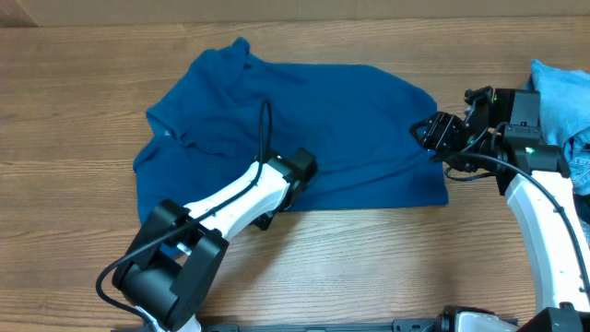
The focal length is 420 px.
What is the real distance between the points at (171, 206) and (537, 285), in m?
0.42
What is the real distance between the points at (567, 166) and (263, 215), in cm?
45.8
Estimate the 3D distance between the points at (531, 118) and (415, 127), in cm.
21.1
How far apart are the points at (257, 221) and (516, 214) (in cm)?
43.7
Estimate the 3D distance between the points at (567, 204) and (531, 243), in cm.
6.2
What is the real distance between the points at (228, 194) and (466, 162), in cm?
38.9
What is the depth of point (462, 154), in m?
0.67
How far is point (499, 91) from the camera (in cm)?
60.8
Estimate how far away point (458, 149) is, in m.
0.68
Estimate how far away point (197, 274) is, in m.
0.45
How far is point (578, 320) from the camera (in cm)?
39.7
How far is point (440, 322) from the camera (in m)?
0.71
